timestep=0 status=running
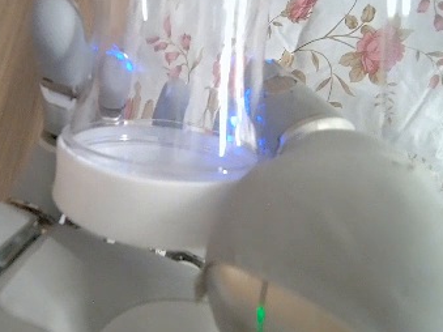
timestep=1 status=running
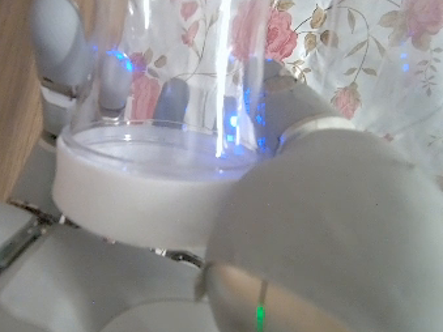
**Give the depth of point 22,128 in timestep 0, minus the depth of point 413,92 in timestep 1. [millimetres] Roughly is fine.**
-124 millimeters

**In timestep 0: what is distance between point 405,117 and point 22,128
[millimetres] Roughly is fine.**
~486 millimeters

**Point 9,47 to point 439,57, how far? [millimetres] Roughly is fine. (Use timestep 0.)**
~515 millimeters

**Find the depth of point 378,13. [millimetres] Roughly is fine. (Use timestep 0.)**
~452 millimeters

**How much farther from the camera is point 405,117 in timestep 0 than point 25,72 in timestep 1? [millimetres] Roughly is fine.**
179 millimeters

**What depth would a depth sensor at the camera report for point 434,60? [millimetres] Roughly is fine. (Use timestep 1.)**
~407 millimeters

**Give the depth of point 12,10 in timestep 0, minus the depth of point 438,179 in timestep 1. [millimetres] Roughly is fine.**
-193 millimeters

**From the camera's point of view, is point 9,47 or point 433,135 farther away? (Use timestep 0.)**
point 433,135

